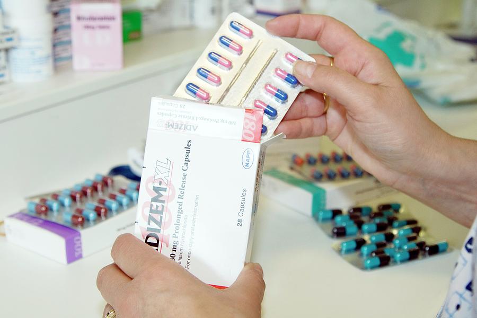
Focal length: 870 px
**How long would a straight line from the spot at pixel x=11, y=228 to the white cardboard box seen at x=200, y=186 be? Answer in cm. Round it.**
18 centimetres

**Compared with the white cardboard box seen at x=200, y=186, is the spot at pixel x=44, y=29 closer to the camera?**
no

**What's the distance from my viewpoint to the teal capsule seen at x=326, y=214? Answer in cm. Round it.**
69 centimetres

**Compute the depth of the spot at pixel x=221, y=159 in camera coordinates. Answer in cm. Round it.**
55 centimetres

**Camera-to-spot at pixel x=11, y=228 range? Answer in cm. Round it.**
65 centimetres

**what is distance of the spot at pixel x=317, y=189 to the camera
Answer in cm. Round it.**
71 centimetres

